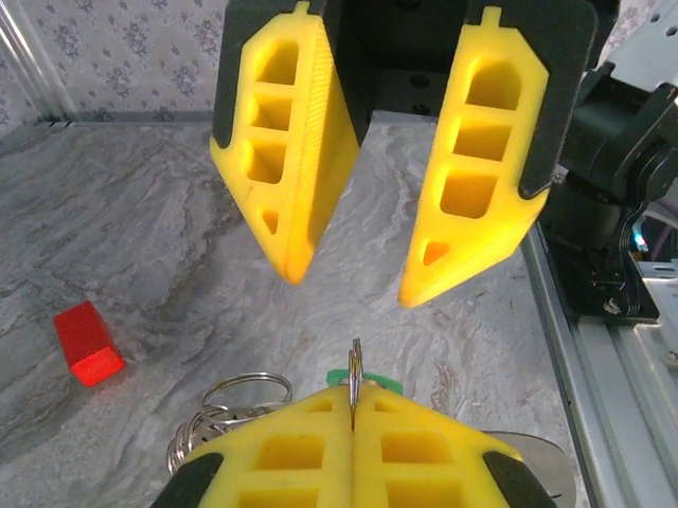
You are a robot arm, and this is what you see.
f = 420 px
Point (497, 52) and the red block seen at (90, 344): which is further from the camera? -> the red block seen at (90, 344)
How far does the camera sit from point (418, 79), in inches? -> 5.3 in
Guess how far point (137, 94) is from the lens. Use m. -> 0.699 m
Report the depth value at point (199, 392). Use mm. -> 309 mm
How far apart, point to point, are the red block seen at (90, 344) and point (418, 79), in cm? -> 30.4 cm
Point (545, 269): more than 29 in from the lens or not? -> nope
